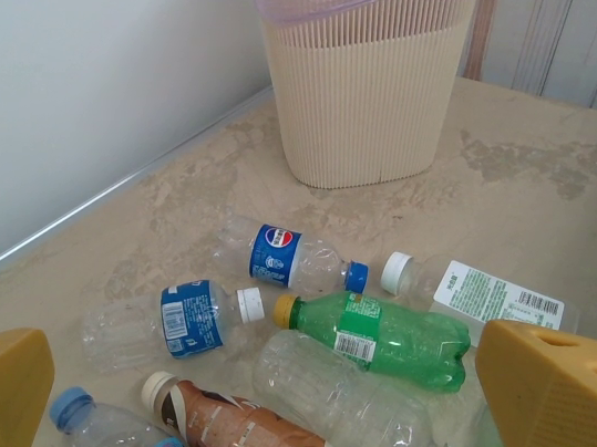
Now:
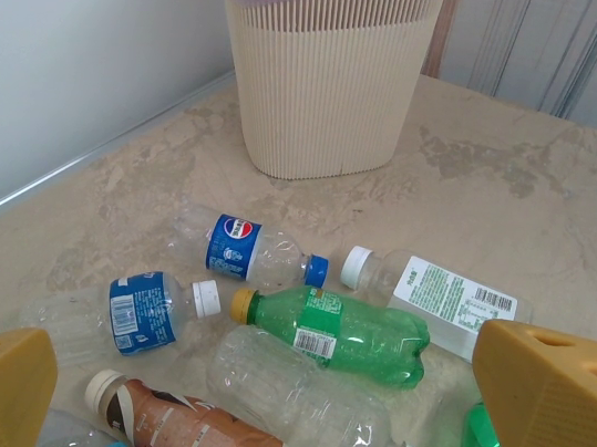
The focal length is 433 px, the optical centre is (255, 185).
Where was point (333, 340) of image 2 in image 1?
[373, 343]
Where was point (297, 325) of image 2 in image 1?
[337, 329]
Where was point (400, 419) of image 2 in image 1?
[444, 423]
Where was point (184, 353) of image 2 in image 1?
[231, 356]
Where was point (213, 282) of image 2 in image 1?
[256, 289]
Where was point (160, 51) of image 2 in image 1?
[201, 71]
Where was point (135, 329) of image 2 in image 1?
[185, 333]
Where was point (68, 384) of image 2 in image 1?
[126, 385]
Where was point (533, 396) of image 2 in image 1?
on the gripper
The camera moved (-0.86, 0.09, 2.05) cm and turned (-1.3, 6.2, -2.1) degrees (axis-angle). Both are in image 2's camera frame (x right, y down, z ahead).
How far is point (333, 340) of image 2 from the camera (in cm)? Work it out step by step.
Same point in image 1: (373, 343)
Lens distortion: small
Without the rotation = (373, 343) rotated by (1.3, -6.2, 2.1) degrees = (318, 332)
Disparity in x = 318 − 333 = -15 px
Pixels from centre = 318 − 255 = 63 px
Depth = (focal length × move right − pixels from centre × move ahead) ÷ disparity = (433 × (-0.86) − 63 × 2.05) ÷ (-15) = (-372.38 − 129.15) ÷ (-15) = -501.53 ÷ (-15) = 33.4 cm
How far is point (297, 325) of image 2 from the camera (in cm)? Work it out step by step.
Same point in image 1: (337, 329)
Lens distortion: small
Without the rotation = (337, 329) rotated by (1.3, -6.2, 2.1) degrees = (284, 318)
Disparity in x = 284 − 297 = -13 px
Pixels from centre = 284 − 255 = 29 px
Depth = (focal length × move right − pixels from centre × move ahead) ÷ disparity = (433 × (-0.86) − 29 × 2.05) ÷ (-13) = (-372.38 − 59.45) ÷ (-13) = -431.83 ÷ (-13) = 33.2 cm
